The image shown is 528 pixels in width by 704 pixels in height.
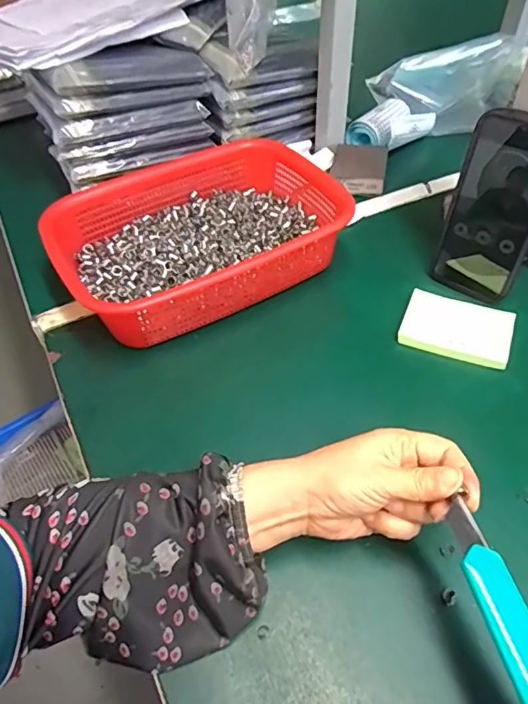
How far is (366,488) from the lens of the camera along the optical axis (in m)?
0.300

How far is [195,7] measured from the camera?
668mm

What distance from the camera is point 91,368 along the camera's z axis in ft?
1.548

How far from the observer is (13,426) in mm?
1109

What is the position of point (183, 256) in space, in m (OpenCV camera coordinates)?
(-0.078, -0.092, 0.491)

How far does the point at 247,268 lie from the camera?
0.460 meters

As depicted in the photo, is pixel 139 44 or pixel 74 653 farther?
pixel 74 653

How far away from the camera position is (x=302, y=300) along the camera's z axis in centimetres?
52.1

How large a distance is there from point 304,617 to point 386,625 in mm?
52

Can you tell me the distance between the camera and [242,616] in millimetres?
313

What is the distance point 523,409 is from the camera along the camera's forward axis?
418 millimetres

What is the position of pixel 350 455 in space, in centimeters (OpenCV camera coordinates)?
(5.3, 6.4, 31.5)

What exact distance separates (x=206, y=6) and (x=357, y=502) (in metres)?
0.675

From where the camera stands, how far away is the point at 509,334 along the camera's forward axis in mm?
469

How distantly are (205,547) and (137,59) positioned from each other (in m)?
0.562

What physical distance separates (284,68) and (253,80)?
0.052 meters

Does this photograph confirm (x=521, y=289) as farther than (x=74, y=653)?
No

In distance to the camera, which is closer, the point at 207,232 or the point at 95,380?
the point at 95,380

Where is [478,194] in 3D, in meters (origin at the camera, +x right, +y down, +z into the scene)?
(0.195, -0.143, 0.464)

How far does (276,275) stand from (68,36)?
1.263ft

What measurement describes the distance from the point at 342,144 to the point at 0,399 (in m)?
1.763

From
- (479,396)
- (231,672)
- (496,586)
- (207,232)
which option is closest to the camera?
(496,586)

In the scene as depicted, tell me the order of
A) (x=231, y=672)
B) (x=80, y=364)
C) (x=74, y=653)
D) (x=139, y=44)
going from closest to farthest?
(x=231, y=672) < (x=80, y=364) < (x=139, y=44) < (x=74, y=653)
